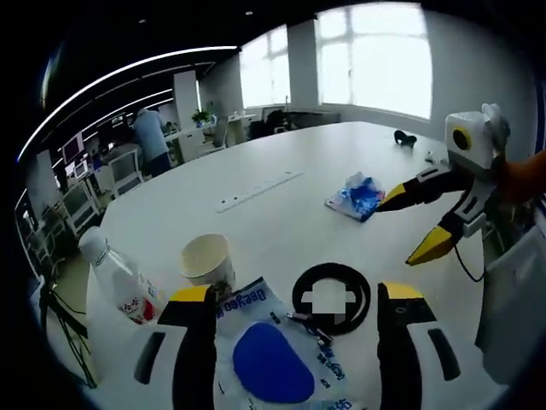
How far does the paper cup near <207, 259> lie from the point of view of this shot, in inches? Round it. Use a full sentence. The paper cup near <207, 259> has a depth from the camera of 8 inches.
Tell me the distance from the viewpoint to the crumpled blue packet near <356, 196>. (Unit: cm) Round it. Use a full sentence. The crumpled blue packet near <356, 196> has a depth from the camera of 39 centimetres.
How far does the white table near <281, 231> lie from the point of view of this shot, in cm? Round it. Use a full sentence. The depth of the white table near <281, 231> is 35 centimetres.
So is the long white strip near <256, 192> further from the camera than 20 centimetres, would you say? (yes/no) yes
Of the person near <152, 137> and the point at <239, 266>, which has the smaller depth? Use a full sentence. Measured from the camera, the closer of the person near <152, 137> and the point at <239, 266> is the point at <239, 266>.
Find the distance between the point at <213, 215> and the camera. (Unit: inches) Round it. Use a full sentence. In this image, the depth of the point at <213, 215> is roughly 16 inches.
